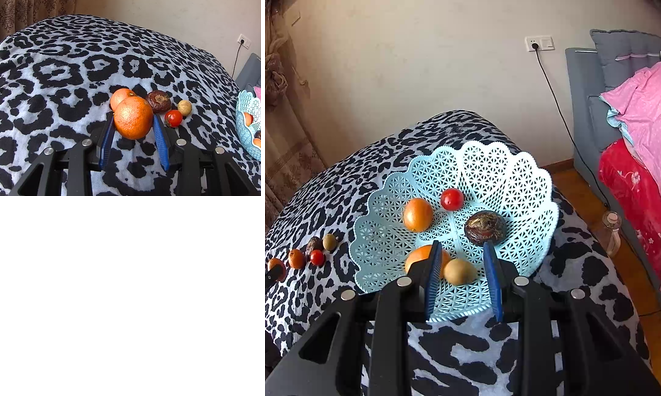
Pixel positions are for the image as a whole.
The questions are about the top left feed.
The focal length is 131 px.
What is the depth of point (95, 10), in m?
0.913
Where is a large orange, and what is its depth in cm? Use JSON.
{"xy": [133, 117], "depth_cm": 10.5}
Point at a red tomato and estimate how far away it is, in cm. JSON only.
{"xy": [173, 118], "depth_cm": 17.7}
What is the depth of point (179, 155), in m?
0.066
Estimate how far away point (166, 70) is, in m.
0.296
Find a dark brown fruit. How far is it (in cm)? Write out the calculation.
Pixel: (159, 101)
Opposite edges: (153, 90), (165, 112)
Apparent size = sqrt((165 - 153)**2 + (112 - 90)**2) = 25 px
Actual size ~ 3.9 cm
Depth = focal length * actual size / apparent size = 131 * 3.9 / 25 = 20.4 cm
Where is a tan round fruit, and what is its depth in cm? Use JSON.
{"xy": [184, 107], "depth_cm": 20.3}
